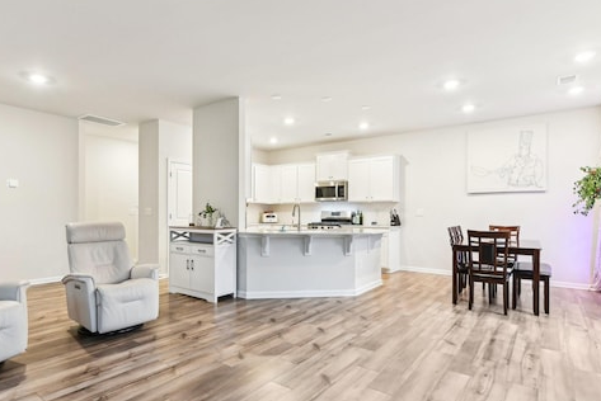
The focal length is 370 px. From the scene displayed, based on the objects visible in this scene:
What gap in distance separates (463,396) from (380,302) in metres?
2.36

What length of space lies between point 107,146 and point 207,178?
3658 mm

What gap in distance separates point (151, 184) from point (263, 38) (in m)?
3.81

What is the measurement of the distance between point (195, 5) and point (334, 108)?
3.23 m

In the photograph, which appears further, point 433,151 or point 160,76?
point 433,151

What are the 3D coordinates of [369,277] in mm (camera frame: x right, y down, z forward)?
(998, 1149, 5549)

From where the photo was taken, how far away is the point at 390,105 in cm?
573

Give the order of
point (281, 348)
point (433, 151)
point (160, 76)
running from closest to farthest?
point (281, 348)
point (160, 76)
point (433, 151)

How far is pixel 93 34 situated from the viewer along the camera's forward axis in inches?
128

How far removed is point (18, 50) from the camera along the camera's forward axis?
3461 mm

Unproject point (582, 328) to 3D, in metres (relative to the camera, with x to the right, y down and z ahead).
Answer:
(2.79, 1.28, 3.88)

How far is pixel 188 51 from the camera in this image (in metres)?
3.67

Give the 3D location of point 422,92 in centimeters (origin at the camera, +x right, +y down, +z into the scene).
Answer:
(159, -143, 509)

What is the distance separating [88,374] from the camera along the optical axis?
97.6 inches

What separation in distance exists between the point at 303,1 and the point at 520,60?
2.58 meters

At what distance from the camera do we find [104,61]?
12.5 feet

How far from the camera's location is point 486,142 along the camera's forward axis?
21.8 feet

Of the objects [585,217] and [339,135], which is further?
[339,135]

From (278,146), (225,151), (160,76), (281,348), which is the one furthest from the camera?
(278,146)

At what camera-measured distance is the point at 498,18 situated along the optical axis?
3.24 meters

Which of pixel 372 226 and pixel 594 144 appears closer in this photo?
pixel 594 144

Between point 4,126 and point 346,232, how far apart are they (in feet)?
17.2

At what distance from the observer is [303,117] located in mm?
6307
